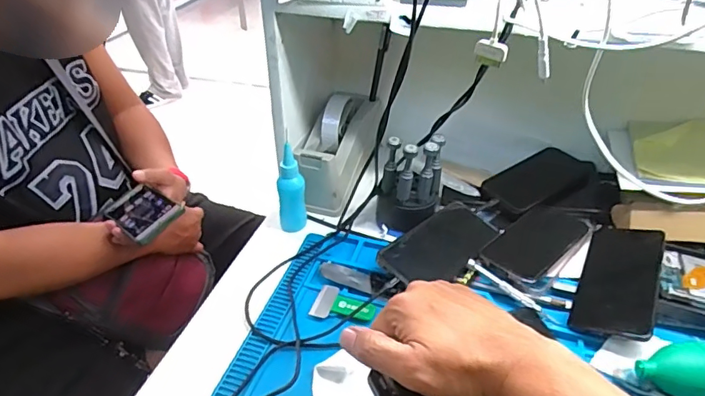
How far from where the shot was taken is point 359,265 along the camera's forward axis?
0.585 metres

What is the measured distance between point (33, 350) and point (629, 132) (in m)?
0.908

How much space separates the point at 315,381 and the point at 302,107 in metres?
0.370

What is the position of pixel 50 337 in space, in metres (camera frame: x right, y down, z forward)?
(-0.445, 0.206, 0.727)

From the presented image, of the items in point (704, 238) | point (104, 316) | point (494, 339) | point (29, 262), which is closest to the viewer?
point (494, 339)

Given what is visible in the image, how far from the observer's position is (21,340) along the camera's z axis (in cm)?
72.4

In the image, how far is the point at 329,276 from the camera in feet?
1.864

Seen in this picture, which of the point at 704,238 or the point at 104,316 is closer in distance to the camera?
the point at 704,238

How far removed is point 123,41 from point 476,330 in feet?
8.517

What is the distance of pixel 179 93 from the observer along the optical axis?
265.9 centimetres

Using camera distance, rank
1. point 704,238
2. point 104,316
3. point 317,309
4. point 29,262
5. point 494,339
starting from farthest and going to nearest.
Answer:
point 104,316
point 29,262
point 704,238
point 317,309
point 494,339

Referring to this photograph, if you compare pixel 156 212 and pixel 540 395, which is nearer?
pixel 540 395

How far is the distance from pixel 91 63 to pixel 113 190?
8.21 inches

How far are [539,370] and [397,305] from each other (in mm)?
102

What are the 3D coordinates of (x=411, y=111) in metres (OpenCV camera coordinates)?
(0.087, -0.127, 0.724)

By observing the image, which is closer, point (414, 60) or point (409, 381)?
point (409, 381)

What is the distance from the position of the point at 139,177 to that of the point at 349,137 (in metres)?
0.305

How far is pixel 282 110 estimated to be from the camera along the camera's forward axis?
0.620 m

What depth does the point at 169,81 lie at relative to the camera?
8.510 feet

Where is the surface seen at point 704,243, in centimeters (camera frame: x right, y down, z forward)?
(41.6, 5.4, 58.4)

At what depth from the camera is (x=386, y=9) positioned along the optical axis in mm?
513

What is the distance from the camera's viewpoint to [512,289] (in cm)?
53.7

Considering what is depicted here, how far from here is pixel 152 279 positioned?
815 millimetres
